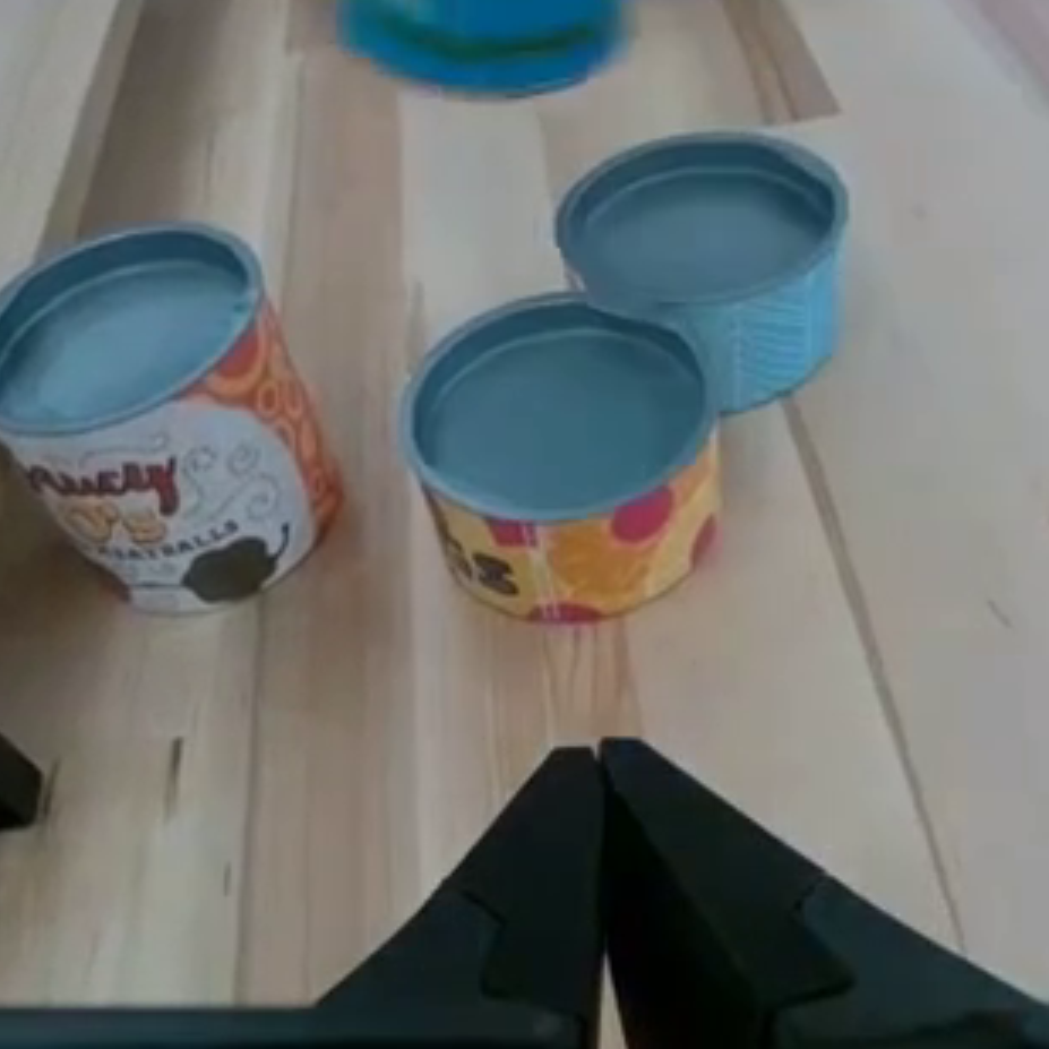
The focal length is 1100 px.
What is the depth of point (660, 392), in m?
0.22
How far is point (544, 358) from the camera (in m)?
0.24
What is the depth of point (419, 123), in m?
0.36
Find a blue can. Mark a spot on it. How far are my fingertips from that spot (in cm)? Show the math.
Where the fingertips would meet: at (591, 792), depth ≈ 11.0 cm
Blue can: at (701, 225), depth ≈ 25.5 cm
Forward = object depth - fingertip depth = 25.5 - 11.0 = 14.5 cm
Right of the fingertips ≈ 3.9 cm
Down from the fingertips ≈ -10.6 cm
Total distance = √(forward² + right² + down²) = √(14.5² + 3.9² + (-10.6)²) = 18.4 cm
